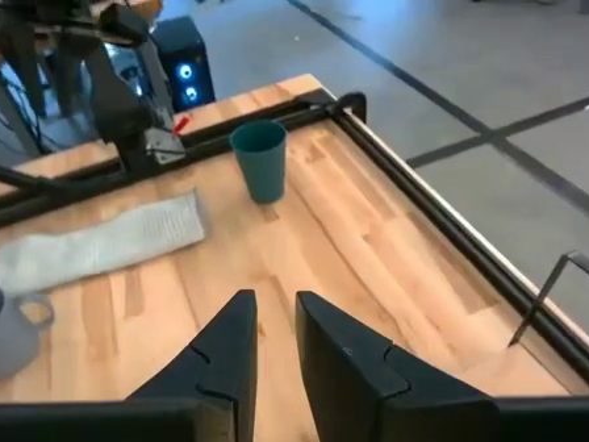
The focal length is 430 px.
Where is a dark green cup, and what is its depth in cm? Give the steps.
Location: (258, 157)
Opposite edges: (252, 121), (281, 196)
Size in pixels = sqrt((281 - 252)**2 + (196 - 121)**2) = 80 px
Physical size ~ 12.1 cm
Distance from the camera = focal length * physical size / size in pixels = 430 * 12.1 / 80 = 65.0 cm
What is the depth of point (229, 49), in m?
3.163
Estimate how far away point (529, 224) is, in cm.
161.5
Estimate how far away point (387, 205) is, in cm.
62.9
